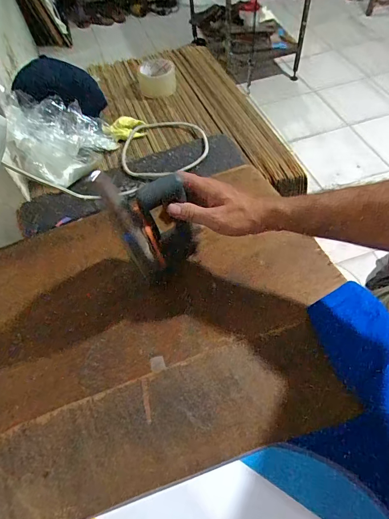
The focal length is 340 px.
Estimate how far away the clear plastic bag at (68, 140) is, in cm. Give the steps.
Endpoints: (7, 99), (117, 147)
True size ≈ 23.7 cm
Size in pixels = √((117 - 7)² + (147 - 99)²) = 120 px
Distance = focal length × true size / size in pixels = 340 × 23.7 / 120 = 67.2 cm
